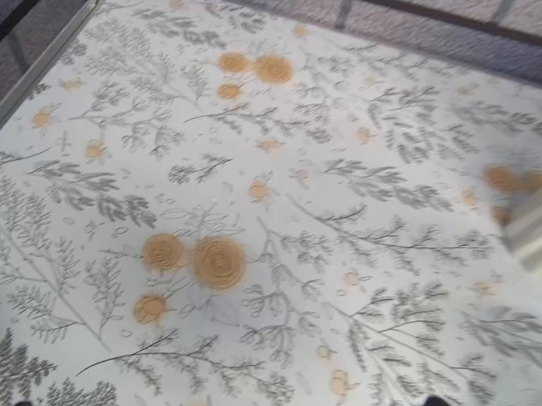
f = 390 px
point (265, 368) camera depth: 246 mm
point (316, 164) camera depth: 335 mm
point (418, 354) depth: 270 mm
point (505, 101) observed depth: 415 mm
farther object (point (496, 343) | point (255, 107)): point (255, 107)
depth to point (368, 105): 380 mm
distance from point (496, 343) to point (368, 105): 208 mm
